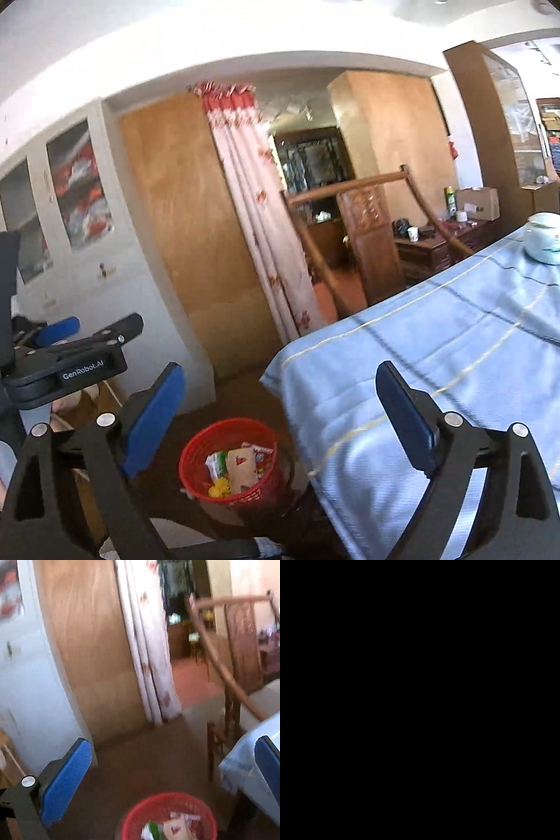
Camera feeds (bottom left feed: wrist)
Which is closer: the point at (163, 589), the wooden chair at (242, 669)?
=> The wooden chair at (242, 669)
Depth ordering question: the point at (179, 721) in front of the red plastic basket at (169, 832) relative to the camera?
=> Nope
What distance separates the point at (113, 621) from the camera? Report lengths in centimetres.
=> 139.4 cm
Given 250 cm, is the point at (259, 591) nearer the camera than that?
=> Yep
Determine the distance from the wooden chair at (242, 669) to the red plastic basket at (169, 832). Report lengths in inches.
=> 29.3 in
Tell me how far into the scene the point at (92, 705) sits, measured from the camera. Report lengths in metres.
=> 1.600 m
